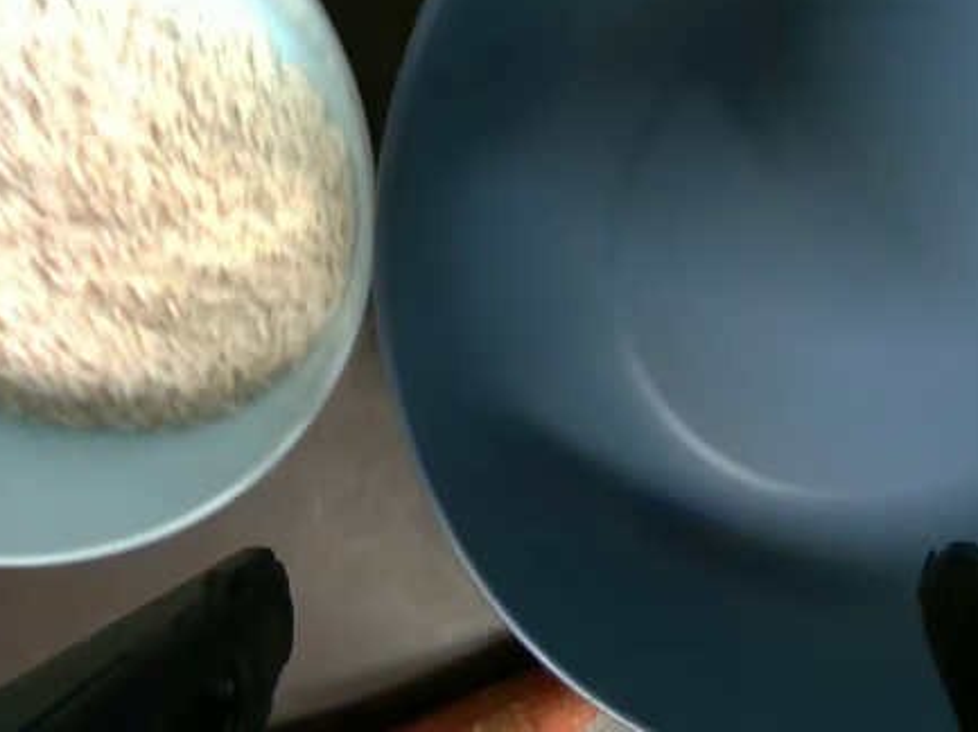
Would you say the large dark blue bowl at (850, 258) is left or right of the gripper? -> right
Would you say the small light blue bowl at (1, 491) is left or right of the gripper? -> left
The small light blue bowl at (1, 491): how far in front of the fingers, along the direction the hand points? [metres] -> ~0.035 metres
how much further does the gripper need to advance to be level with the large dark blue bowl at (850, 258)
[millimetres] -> ~91 millimetres
